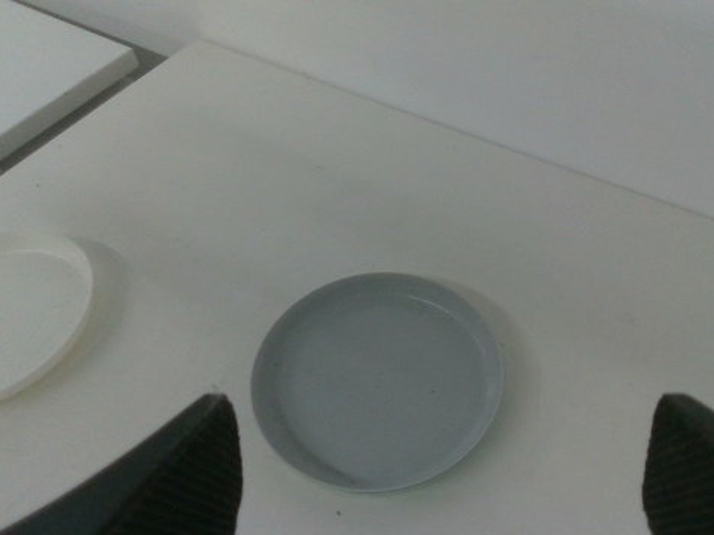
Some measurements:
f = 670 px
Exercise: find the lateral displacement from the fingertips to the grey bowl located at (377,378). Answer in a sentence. The horizontal offset in the image from the tool tip to the grey bowl is 1.3 in to the left.
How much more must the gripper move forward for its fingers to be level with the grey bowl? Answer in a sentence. Depth-wise, along the approach, the grey bowl lies in front of the fingers by 13.9 in.
